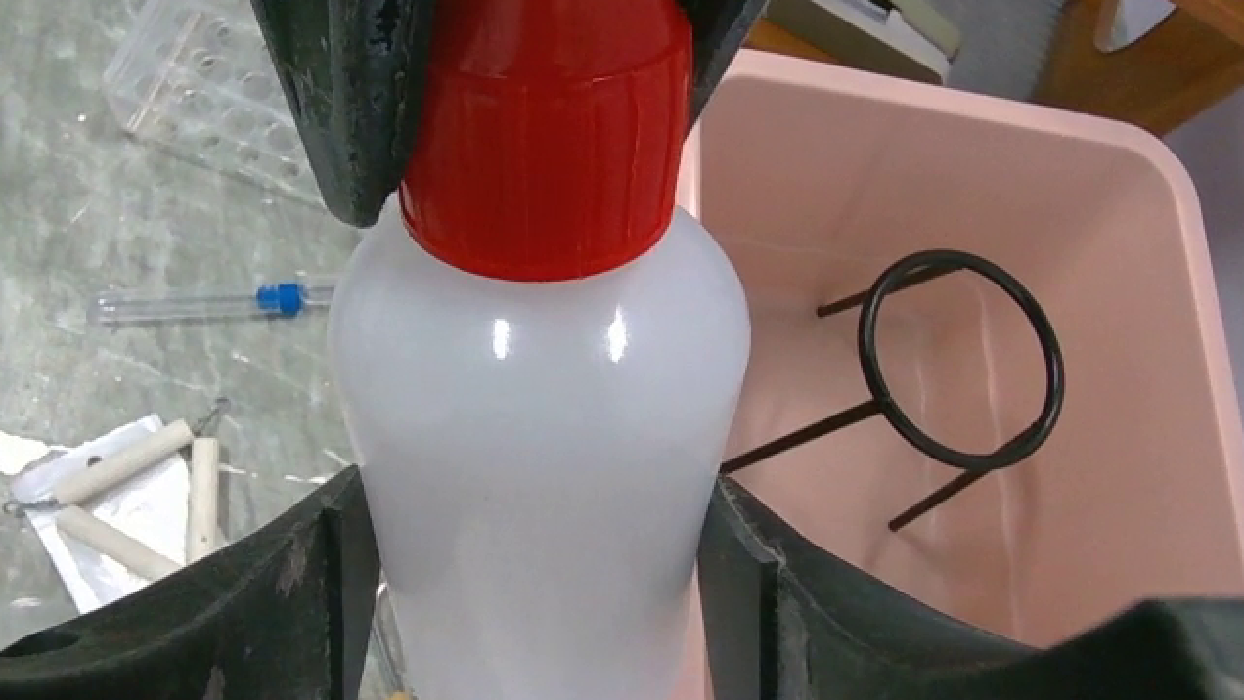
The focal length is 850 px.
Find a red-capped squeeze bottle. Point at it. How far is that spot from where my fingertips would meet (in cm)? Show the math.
Where the fingertips would meet: pixel (544, 495), depth ≈ 14.9 cm
Red-capped squeeze bottle: pixel (540, 333), depth ≈ 9.6 cm
Forward = object depth - fingertip depth = 9.6 - 14.9 = -5.3 cm
Right of the fingertips ≈ 0.2 cm
Down from the fingertips ≈ -2.5 cm
Distance = sqrt(forward^2 + right^2 + down^2) = sqrt((-5.3)^2 + 0.2^2 + (-2.5)^2) = 5.9 cm
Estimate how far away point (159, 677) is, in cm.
6.8
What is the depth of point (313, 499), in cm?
12.8
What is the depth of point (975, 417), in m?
0.405
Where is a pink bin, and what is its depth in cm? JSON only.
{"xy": [851, 169], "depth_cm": 33.6}
